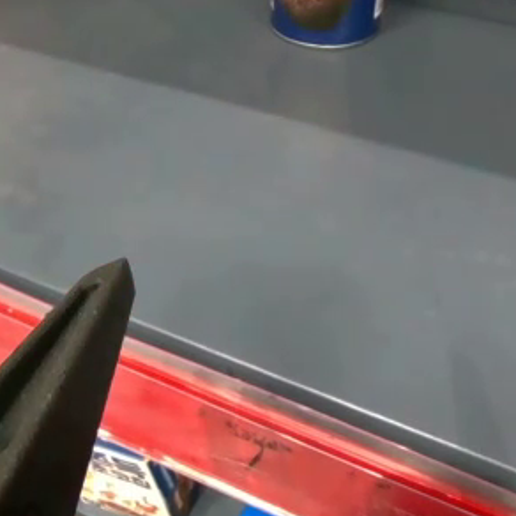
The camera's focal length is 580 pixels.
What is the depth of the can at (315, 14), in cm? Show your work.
Actual size ≈ 5.8 cm
Edges: (273, 14), (380, 14)
Size in the image = 380 − 273 = 107 px
Depth = focal length × actual size ÷ size in the image = 580 × 5.8 ÷ 107 = 31.4 cm
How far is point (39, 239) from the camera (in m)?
0.21
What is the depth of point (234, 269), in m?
0.20
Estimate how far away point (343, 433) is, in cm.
17.2
